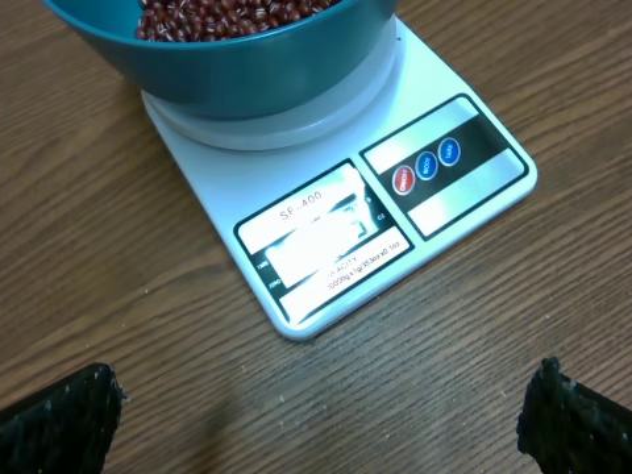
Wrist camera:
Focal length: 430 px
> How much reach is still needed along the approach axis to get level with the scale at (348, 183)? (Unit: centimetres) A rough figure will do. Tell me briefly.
That'd be 13 centimetres.
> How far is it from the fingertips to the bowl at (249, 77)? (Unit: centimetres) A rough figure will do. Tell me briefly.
12 centimetres, roughly.
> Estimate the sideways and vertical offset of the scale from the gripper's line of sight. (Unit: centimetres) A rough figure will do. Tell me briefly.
Correction is 1 centimetre to the right and 0 centimetres up.
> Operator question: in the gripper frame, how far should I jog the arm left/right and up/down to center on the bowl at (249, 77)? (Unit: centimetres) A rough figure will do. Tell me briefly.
Go 3 centimetres left and 6 centimetres up.
